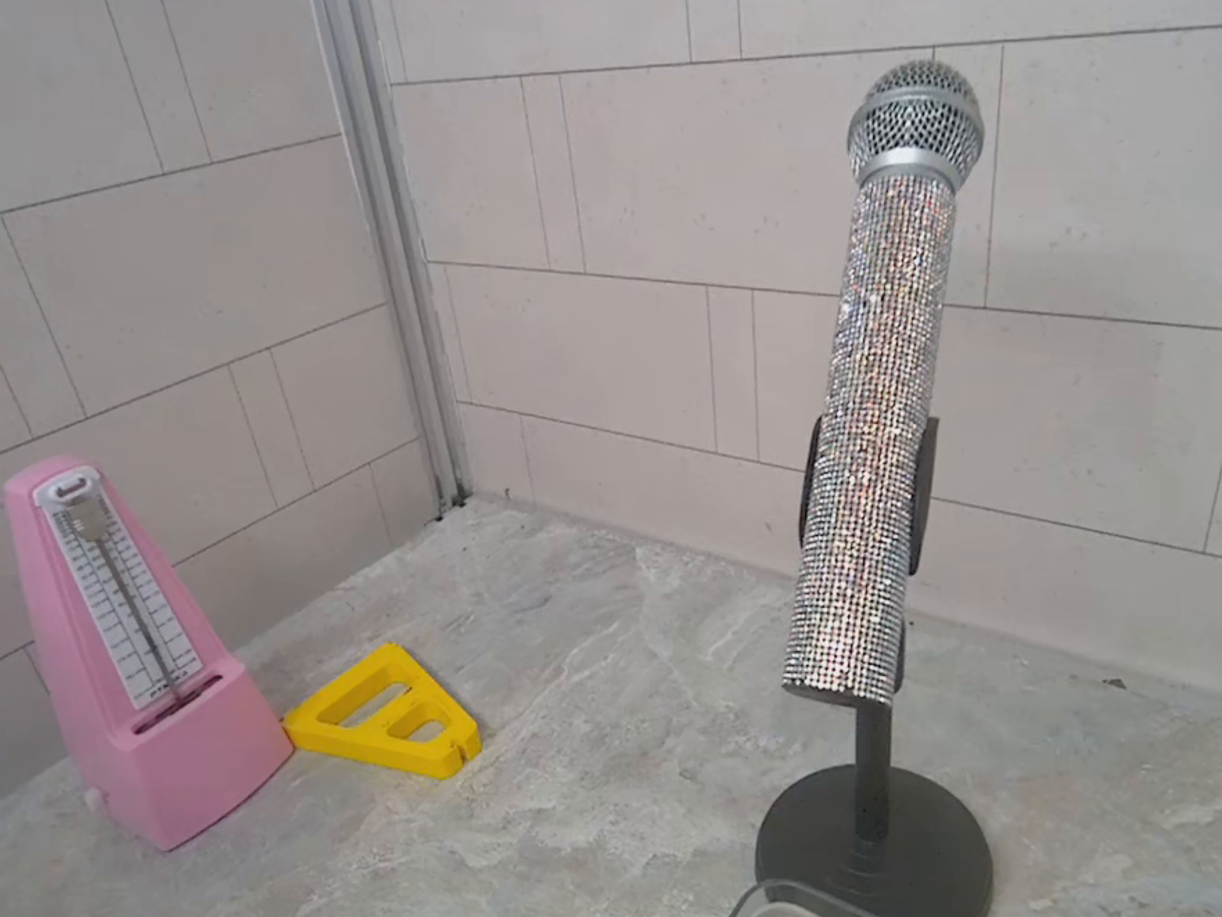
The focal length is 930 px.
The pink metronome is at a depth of 21.0 in.
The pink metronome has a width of 3.6 in.
